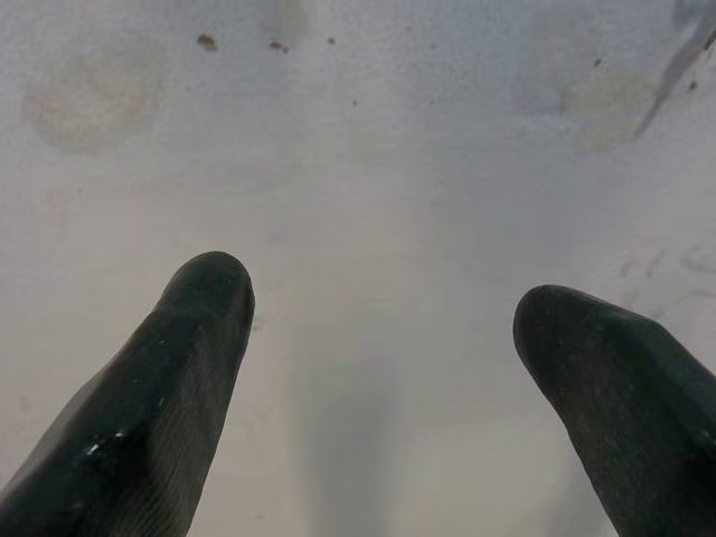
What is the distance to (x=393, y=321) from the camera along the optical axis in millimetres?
342

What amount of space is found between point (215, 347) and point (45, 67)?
224mm

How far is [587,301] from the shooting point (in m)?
0.086

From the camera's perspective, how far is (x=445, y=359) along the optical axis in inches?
14.59

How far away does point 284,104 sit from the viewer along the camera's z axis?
0.244 metres

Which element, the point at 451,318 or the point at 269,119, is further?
the point at 451,318

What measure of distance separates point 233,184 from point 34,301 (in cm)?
16.0

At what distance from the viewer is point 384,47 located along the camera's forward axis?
0.233 meters

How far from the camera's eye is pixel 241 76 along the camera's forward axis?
23.4cm

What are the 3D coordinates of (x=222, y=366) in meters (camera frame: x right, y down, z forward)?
(-0.025, 0.018, 0.081)

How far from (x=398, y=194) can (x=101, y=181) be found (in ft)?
0.565

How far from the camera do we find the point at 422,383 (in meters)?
0.384

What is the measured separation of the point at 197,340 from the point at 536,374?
2.78 inches

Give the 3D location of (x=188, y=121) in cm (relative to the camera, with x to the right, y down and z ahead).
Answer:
(-9.2, -7.8, 24.4)

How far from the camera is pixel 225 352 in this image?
0.083 m

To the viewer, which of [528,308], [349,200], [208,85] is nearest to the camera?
[528,308]

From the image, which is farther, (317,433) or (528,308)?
(317,433)

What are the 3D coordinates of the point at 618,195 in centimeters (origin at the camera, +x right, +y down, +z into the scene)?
(17.1, -4.8, 30.1)

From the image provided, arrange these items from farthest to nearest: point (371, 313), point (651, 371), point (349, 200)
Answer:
point (371, 313) > point (349, 200) > point (651, 371)

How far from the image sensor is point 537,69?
9.76 inches

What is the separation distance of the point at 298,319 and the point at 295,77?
0.544 ft

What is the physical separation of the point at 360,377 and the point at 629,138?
0.254 metres
